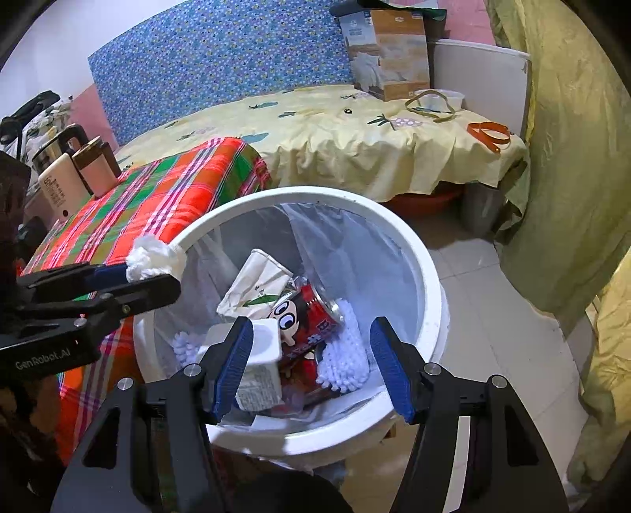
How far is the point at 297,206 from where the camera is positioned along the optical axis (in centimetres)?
26.2

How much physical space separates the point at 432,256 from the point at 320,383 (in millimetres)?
784

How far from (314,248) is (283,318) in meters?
0.105

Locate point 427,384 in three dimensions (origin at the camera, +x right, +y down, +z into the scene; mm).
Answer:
(41, 42, 69)

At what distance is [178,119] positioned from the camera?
1.177 m

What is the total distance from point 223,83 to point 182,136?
0.543m

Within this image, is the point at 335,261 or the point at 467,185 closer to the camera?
the point at 335,261

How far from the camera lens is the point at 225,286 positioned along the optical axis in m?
0.272

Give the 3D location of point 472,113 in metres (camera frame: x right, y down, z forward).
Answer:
(0.691, -0.623, 0.700)

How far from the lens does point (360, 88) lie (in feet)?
3.650

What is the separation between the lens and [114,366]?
138 mm

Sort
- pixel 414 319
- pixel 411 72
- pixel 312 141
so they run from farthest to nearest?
pixel 411 72 → pixel 312 141 → pixel 414 319

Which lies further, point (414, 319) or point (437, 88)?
point (437, 88)

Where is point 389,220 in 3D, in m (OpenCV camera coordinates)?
(0.073, -0.037, 0.205)

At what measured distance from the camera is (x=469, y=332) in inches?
23.97

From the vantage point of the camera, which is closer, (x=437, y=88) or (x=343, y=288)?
(x=343, y=288)

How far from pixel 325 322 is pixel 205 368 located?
13.5cm

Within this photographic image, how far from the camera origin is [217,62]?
992 millimetres

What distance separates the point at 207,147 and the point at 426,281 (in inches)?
19.58

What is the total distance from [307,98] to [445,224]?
35.72 inches

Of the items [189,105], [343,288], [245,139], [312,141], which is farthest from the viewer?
[189,105]

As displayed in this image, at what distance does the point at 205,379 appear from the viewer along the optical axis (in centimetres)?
7.2

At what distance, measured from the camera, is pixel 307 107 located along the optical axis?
0.871 metres
